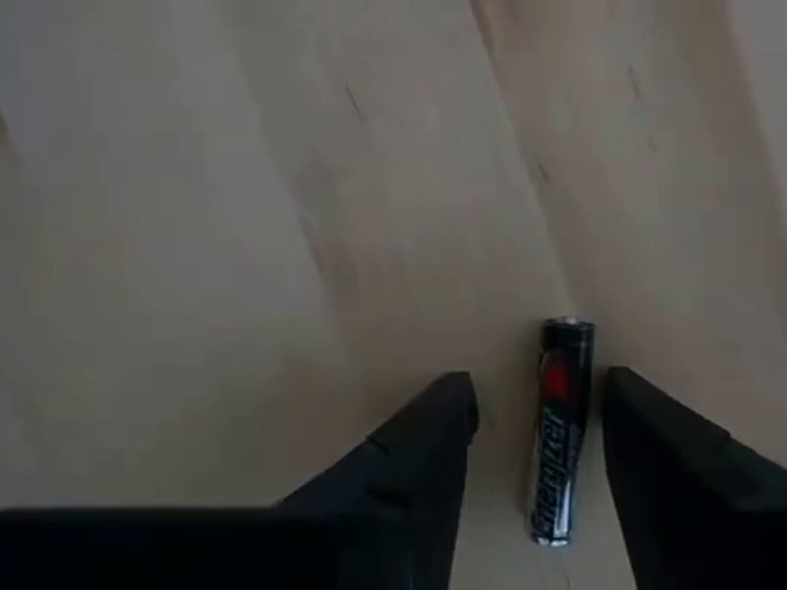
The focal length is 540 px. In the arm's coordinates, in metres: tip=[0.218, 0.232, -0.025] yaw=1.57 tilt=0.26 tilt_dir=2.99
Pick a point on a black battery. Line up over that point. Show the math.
Black battery: at (561, 430)
Going straight down, the gripper lands at: (523, 387)
Offset right in the picture ≈ 0.004 m
Offset up in the picture ≈ -0.002 m
Picture right, in the arm's axes = (cos(yaw), sin(yaw)) = (cos(1.57), sin(1.57)) = (0.001, 1.000)
Picture up, in the arm's axes = (-sin(yaw), cos(yaw)) = (-1.000, 0.001)
Move = offset right × picture right + offset up × picture up = 0.004 × (0.001, 1.000) + (-0.002) × (-1.000, 0.001) = (0.002, 0.004) m
New position = tip + move = (0.218, 0.232) + (0.002, 0.004) = (0.220, 0.236) m
Distance to move = √(0.002² + 0.004²) = 0.004 m
Lined up before moving (within 0.02 m)? 0.004 < 0.02, so yes
